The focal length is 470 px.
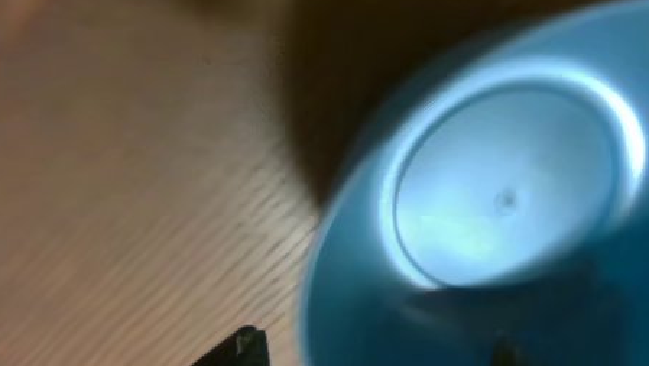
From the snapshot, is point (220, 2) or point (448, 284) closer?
point (220, 2)

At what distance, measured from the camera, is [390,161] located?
16.7cm

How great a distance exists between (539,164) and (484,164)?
0.022m

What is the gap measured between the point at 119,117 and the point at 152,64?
2.2 cm

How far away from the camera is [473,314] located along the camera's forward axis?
19.4 centimetres

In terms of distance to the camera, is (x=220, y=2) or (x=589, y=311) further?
(x=589, y=311)

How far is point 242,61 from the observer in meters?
0.154

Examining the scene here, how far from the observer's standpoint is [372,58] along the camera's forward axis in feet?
0.509

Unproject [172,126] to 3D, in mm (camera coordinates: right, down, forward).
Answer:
(-50, -19, 163)

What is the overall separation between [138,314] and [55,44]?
10.6 centimetres

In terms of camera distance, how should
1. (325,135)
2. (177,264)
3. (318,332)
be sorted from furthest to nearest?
(177,264)
(325,135)
(318,332)

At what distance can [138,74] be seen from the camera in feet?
0.508

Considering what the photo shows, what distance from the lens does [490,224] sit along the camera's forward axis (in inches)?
7.29

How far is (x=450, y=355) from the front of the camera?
185 millimetres

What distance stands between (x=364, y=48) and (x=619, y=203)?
0.122 metres

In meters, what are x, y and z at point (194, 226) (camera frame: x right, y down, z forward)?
(-0.048, 0.016, 0.180)

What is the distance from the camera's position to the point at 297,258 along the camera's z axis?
18.9 centimetres

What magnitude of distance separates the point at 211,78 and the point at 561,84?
12.0 cm

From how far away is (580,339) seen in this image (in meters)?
0.181

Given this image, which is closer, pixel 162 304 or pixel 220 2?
pixel 220 2

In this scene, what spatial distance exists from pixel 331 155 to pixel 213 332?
9.5 cm

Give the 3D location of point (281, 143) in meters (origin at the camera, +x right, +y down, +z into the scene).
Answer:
(-0.015, -0.014, 0.167)

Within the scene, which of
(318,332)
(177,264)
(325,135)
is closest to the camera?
(318,332)
